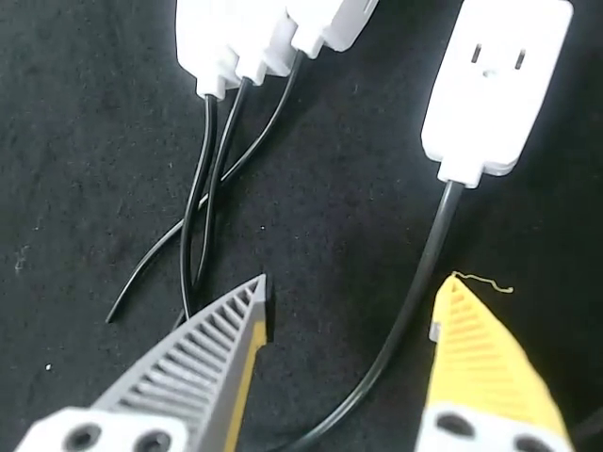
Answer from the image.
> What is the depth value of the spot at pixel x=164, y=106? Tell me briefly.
19.3 cm, roughly.
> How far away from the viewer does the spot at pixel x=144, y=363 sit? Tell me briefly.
It's roughly 9.1 cm from the lens.
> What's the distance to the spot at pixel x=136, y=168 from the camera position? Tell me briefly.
19.3 cm, roughly.
